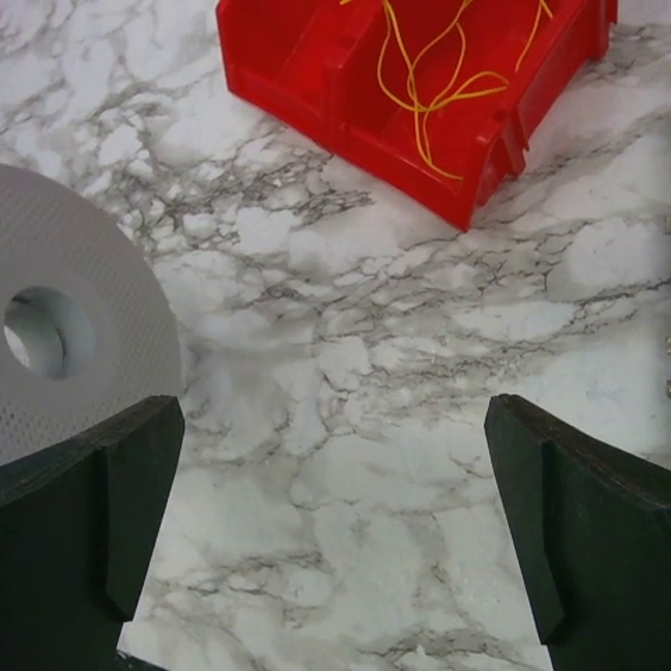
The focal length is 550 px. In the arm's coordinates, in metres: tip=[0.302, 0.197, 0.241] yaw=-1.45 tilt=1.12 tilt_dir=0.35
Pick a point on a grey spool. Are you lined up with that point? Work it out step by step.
Grey spool: pixel (13, 259)
Where the gripper would land, going straight down: (498, 432)
Gap right in the picture ≈ -0.200 m
Gap up in the picture ≈ 0.086 m
Picture right, in the arm's axes = (cos(yaw), sin(yaw)) = (cos(-1.45), sin(-1.45)) = (0.121, -0.993)
Picture up, in the arm's axes = (-sin(yaw), cos(yaw)) = (0.993, 0.121)
Move = gap right × picture right + gap up × picture up = -0.200 × (0.121, -0.993) + 0.086 × (0.993, 0.121) = (0.061, 0.209) m
Target = tip + move = (0.302, 0.197) + (0.061, 0.209) = (0.363, 0.406) m
Distance to move = √(0.061² + 0.209²) = 0.218 m
Lined up (within 0.02 m)? 0.218 ≥ 0.02, so no
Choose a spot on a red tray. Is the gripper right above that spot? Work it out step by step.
Red tray: pixel (299, 56)
Where the gripper would land, going straight down: (498, 432)
Gap right in the picture ≈ -0.139 m
Gap up in the picture ≈ 0.309 m
Picture right, in the arm's axes = (cos(yaw), sin(yaw)) = (cos(-1.45), sin(-1.45)) = (0.121, -0.993)
Picture up, in the arm's axes = (-sin(yaw), cos(yaw)) = (0.993, 0.121)
Move = gap right × picture right + gap up × picture up = -0.139 × (0.121, -0.993) + 0.309 × (0.993, 0.121) = (0.290, 0.175) m
Target = tip + move = (0.302, 0.197) + (0.290, 0.175) = (0.592, 0.372) m
Distance to move = √(0.290² + 0.175²) = 0.339 m
Lined up (within 0.02 m)? 0.339 ≥ 0.02, so no
